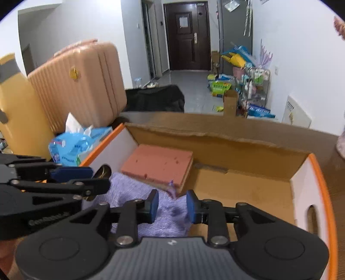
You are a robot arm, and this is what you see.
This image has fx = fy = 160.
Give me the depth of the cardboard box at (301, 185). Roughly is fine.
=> about 19 cm
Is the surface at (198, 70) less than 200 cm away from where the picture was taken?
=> no
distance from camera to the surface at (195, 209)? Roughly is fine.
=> about 10 cm
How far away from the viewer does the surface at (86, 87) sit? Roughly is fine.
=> about 30 cm
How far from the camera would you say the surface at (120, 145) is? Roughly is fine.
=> about 27 cm
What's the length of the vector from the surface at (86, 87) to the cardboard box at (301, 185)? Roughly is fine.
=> about 46 cm
